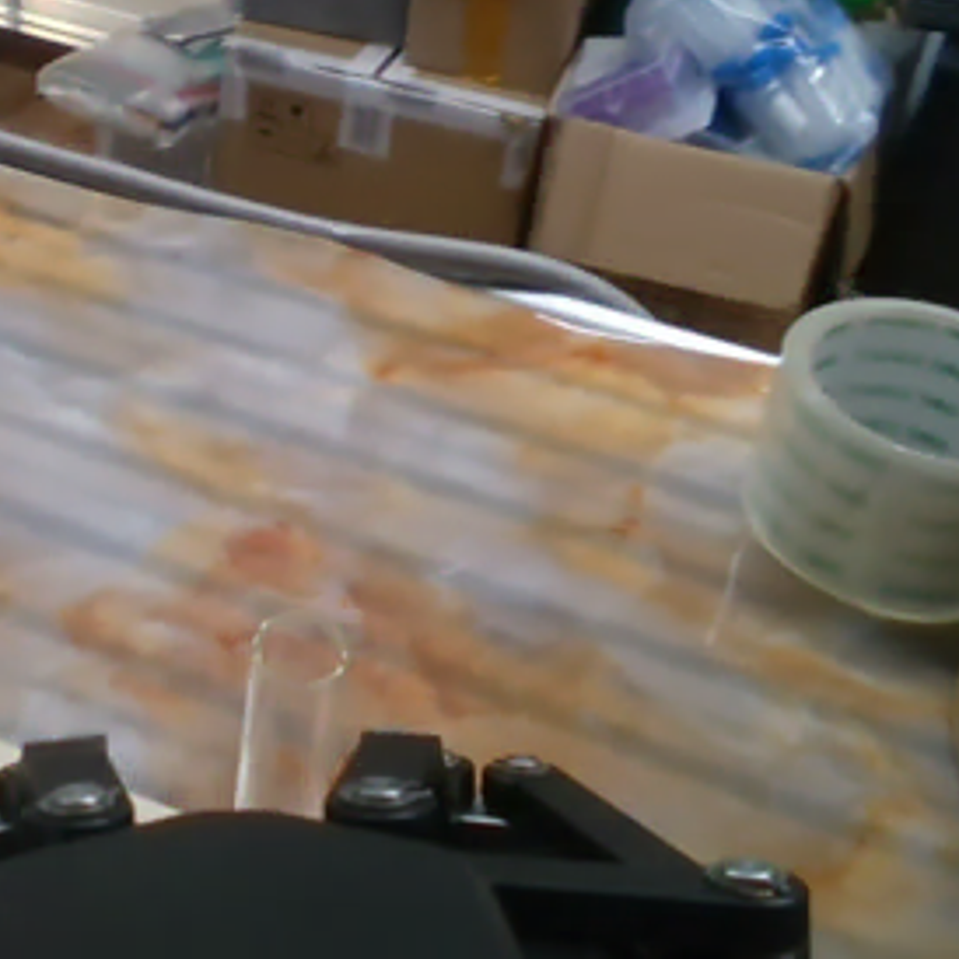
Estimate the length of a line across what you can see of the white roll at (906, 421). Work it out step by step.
Actual size ≈ 10.9 cm
Endpoints: (844, 599), (947, 308)
Size in pixels = √((947 − 844)² + (599 − 308)²) = 309 px
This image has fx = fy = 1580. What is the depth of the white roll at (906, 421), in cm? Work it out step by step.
Depth = focal length × actual size ÷ size in pixels = 1580 × 10.9 ÷ 309 = 55.7 cm
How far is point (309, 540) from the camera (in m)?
0.521
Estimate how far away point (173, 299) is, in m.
0.627
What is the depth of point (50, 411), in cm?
56.6
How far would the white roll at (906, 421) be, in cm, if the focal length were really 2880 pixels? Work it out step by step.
Depth = focal length × actual size ÷ size in pixels = 2880 × 10.9 ÷ 309 = 101.6 cm
